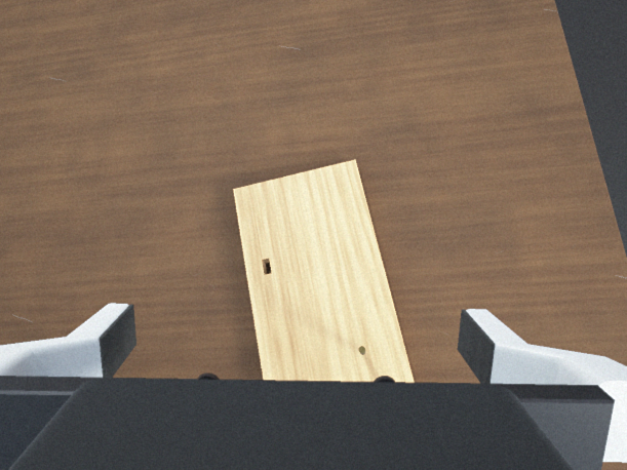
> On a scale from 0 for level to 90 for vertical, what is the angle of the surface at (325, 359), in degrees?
0°
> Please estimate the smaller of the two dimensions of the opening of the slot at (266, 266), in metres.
0.006m
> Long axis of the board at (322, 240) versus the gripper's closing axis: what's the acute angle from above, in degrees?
78°
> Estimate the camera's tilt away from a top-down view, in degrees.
17°
